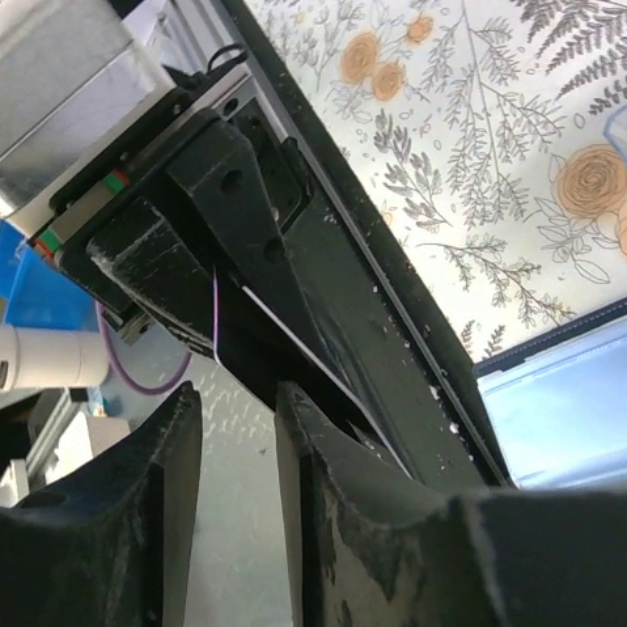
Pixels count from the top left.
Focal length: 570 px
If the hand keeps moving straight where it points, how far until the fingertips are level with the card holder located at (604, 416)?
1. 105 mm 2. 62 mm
2

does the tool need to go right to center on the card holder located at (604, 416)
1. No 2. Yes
2

